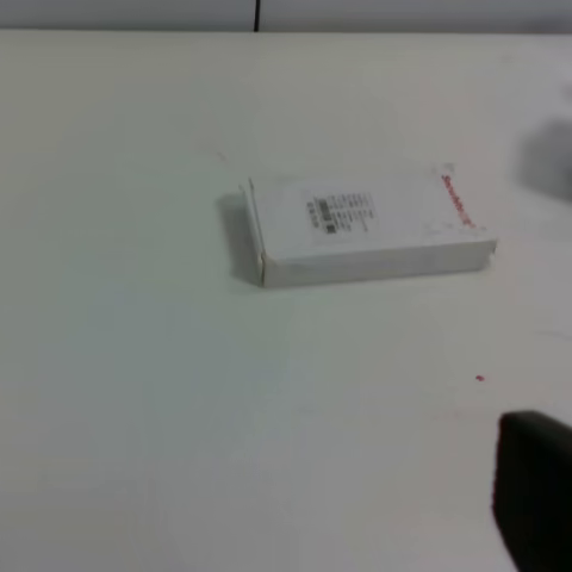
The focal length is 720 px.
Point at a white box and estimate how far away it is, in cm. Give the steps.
Location: (318, 231)
Edge pixels: (252, 234), (471, 218)
Apparent size = √((471 − 252)² + (234 − 218)²) = 220 px
True size ≈ 14.1 cm
Distance = focal length × true size ÷ apparent size = 720 × 14.1 ÷ 220 = 46.1 cm
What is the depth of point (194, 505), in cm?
35.6
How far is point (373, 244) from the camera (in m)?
0.444
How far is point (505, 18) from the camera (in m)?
0.660
